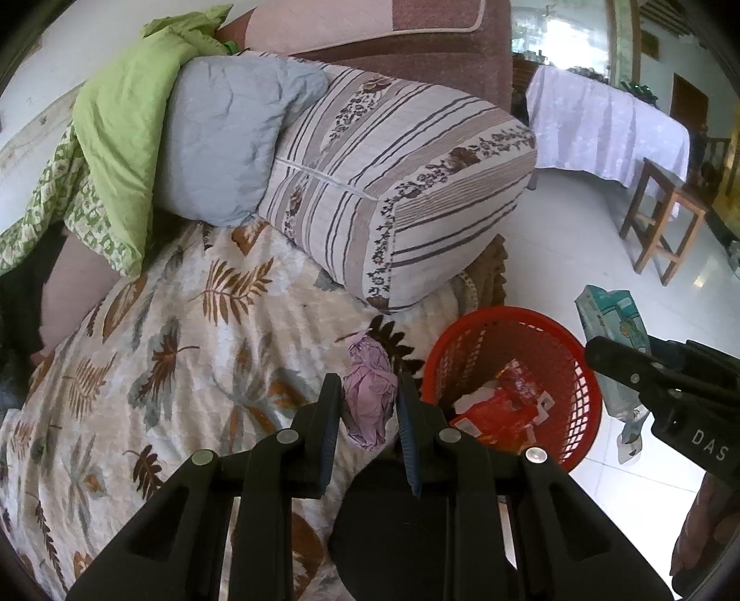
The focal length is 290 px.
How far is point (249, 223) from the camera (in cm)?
53.7
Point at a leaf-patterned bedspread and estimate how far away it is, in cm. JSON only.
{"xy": [206, 351], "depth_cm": 32.8}
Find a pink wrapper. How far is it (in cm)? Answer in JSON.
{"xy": [371, 384], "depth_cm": 10.7}
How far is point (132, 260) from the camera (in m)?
0.41
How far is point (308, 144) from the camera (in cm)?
44.5
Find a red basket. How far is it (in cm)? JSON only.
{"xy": [474, 349], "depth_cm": 33.3}
